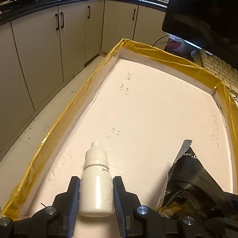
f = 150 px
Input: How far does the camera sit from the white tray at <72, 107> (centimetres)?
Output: 14.1 cm
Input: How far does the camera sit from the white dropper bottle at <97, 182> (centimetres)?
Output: 10.7 cm
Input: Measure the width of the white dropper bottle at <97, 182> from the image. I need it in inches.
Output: 0.9 in
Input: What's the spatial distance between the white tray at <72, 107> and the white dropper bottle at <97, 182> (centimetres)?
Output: 7.3 cm
